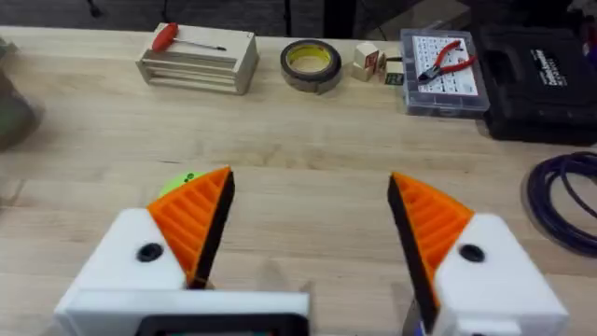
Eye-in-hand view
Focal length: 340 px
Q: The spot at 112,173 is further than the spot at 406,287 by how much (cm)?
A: 9.6 cm
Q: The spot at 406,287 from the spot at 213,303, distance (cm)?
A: 38.0 cm
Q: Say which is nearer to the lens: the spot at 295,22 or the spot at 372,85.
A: the spot at 372,85
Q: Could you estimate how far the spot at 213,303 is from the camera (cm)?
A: 10.0 cm
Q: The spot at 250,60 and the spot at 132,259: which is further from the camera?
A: the spot at 250,60
